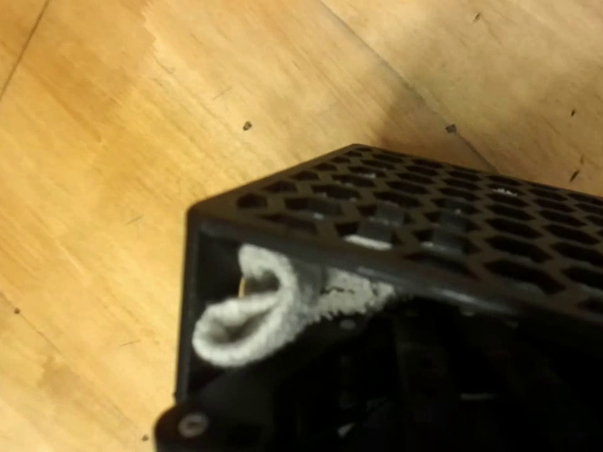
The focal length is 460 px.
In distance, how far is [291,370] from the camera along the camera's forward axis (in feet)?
0.33

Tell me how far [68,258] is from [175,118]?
133 millimetres

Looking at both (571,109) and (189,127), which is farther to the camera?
(189,127)

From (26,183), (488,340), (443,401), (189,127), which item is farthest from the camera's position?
(26,183)

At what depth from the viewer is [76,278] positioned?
13.20 inches

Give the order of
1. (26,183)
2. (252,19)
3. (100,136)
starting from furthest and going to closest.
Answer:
(26,183), (100,136), (252,19)

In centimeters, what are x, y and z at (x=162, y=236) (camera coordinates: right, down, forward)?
(-9.0, 0.7, 30.6)

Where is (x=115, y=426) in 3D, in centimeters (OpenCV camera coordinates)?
(-14.0, 15.3, 35.9)

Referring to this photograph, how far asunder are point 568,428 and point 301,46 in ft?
0.74

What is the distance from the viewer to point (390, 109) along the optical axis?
0.24m

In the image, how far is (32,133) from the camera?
1.038ft

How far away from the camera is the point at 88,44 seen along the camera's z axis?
289mm

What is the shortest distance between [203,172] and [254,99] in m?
0.06

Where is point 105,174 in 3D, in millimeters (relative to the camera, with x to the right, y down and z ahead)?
(-127, -34, 308)

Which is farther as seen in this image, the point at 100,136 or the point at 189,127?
the point at 100,136

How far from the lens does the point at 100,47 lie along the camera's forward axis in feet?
0.94

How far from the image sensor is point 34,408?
0.38 m

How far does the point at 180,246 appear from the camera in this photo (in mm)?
304

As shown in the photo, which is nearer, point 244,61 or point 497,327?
point 497,327

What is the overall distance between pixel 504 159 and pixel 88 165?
255 millimetres

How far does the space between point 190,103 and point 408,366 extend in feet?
0.75

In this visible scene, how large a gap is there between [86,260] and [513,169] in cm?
28.1

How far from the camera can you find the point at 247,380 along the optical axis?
3.88 inches
